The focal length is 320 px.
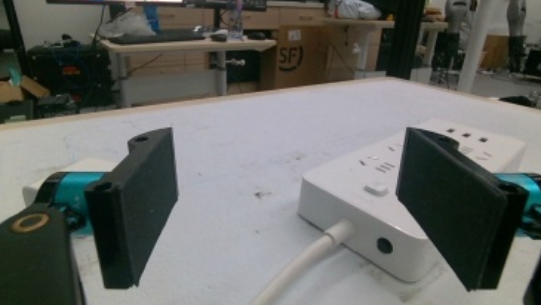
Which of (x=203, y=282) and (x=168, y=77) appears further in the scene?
(x=168, y=77)

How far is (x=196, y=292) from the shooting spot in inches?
6.39

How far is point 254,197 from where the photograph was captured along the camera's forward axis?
24.5cm

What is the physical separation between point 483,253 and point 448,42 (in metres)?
2.807

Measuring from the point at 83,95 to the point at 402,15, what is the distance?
2.323 meters

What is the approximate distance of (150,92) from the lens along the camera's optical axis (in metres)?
1.806

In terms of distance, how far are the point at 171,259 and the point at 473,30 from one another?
8.714ft

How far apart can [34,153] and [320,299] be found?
0.287 metres

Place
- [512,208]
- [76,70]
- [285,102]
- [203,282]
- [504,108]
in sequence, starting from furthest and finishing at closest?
[76,70] → [504,108] → [285,102] → [203,282] → [512,208]

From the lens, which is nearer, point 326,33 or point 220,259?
point 220,259

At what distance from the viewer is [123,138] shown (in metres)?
0.333

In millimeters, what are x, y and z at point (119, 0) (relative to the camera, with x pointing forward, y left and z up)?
(1466, 712, 716)

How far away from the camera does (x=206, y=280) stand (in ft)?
0.558

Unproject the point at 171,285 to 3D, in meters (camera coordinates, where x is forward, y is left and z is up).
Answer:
(0.166, 0.051, -0.069)

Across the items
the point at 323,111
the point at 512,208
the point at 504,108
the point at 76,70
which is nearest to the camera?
the point at 512,208

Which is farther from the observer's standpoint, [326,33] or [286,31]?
[326,33]

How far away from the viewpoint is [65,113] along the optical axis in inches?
57.34

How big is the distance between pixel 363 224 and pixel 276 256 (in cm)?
5.4

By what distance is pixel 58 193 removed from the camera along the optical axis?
0.075 meters

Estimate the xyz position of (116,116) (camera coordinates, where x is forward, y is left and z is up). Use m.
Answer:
(0.396, 0.194, 0.046)

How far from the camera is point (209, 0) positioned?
169.1 cm

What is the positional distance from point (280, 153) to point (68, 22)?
2944 mm

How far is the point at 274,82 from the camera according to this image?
8.942ft
